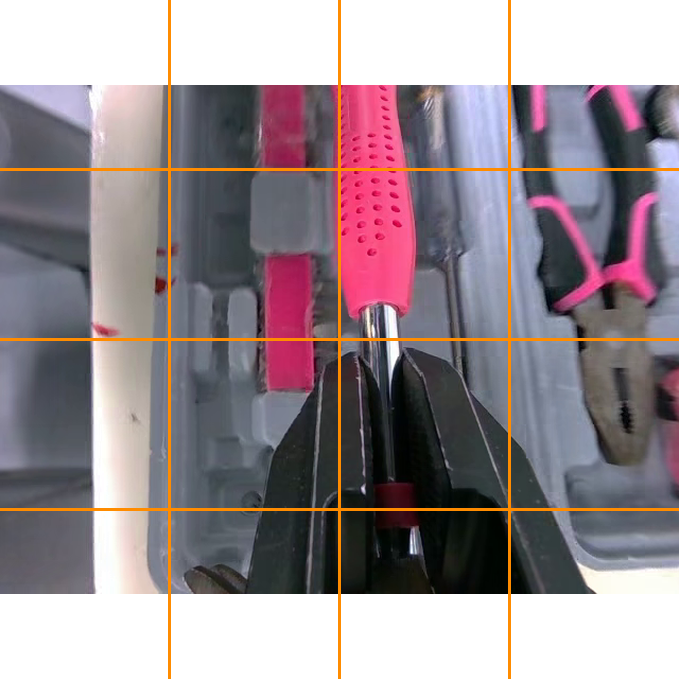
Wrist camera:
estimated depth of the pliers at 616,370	146 mm.
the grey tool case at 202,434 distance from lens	139 mm.
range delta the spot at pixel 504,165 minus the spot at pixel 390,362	63 mm.
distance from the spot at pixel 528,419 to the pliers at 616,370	39 mm.
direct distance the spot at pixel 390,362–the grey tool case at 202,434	80 mm.
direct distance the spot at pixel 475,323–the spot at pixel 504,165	61 mm.
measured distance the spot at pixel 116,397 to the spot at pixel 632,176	209 mm.
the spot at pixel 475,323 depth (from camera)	146 mm.
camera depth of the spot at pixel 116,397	149 mm.
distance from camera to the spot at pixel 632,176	156 mm.
